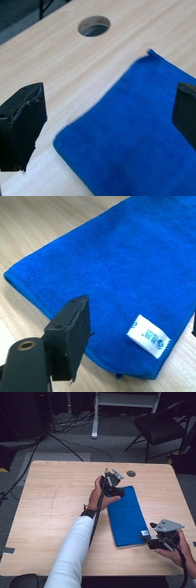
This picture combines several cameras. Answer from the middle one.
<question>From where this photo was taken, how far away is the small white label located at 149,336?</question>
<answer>Relative to the camera, the small white label located at 149,336 sits at a depth of 13.7 centimeters.</answer>
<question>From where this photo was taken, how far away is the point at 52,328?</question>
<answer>Relative to the camera, the point at 52,328 sits at a depth of 6.9 centimeters.</answer>
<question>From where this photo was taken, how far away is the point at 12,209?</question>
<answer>Relative to the camera, the point at 12,209 sits at a depth of 23.5 centimeters.</answer>
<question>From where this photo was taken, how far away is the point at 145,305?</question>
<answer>Relative to the camera, the point at 145,305 sits at a depth of 16.7 centimeters.</answer>
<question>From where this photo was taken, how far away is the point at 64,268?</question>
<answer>Relative to the camera, the point at 64,268 sits at a depth of 18.4 centimeters.</answer>
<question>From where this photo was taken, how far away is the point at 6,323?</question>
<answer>Relative to the camera, the point at 6,323 sits at a depth of 16.0 centimeters.</answer>
